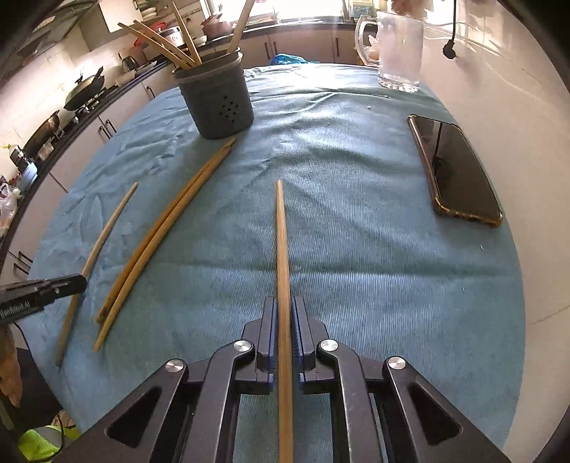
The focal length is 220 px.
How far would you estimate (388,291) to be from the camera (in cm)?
12.3

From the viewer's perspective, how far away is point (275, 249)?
15.0 cm

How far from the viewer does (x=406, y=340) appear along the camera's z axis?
0.105 metres

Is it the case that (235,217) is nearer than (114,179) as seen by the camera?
Yes

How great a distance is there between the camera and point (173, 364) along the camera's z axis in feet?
0.203

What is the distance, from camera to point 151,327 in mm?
134

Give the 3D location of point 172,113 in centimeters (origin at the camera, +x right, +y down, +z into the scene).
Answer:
(-21.3, -26.2, 33.4)

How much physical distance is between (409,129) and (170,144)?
0.315 metres

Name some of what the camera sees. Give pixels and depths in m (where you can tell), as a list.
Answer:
- black phone [458, 171]: 0.151 m
- glass jug [399, 53]
- dark grey utensil holder [216, 102]: 0.193 m
- blue cloth [356, 232]: 0.147 m

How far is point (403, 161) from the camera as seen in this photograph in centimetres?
17.7

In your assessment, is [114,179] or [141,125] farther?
[141,125]

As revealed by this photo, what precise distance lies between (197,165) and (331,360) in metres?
0.225

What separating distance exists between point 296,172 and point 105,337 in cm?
22.6

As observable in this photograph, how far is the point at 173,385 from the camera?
0.172 ft

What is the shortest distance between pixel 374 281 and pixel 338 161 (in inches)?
4.55

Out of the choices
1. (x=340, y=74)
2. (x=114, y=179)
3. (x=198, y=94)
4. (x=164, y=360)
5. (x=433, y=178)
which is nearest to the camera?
(x=164, y=360)

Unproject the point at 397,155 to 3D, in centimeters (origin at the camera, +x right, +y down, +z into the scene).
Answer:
(11.6, -9.1, 18.2)

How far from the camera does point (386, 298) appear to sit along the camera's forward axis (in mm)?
121
